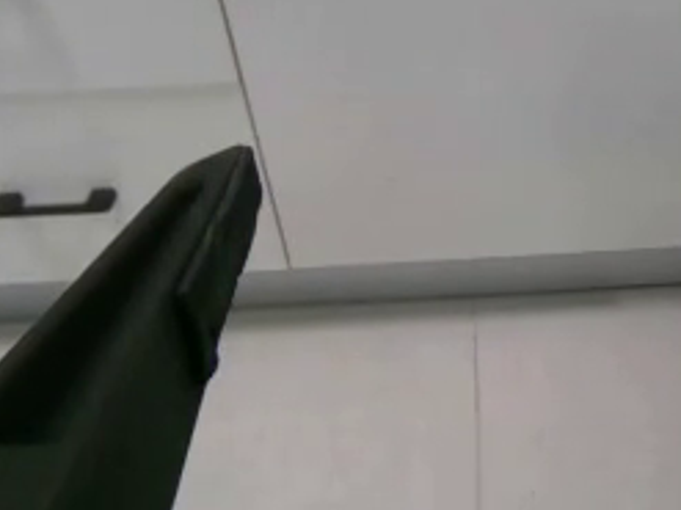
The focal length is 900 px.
Question: which one closer to camera, point (412, 417) or point (334, 81)?
Answer: Closer: point (334, 81)

Question: I need the actual distance from point (164, 12) to point (412, 417), not the on-screen one. I need it in cm.
Answer: It's about 41.5 cm.

Question: What's the depth of point (494, 285) in this frame (cm)?
Answer: 94.2 cm.

Question: Now find how far point (271, 362) is from point (494, 285). I need it in cm.
Answer: roughly 23.7 cm

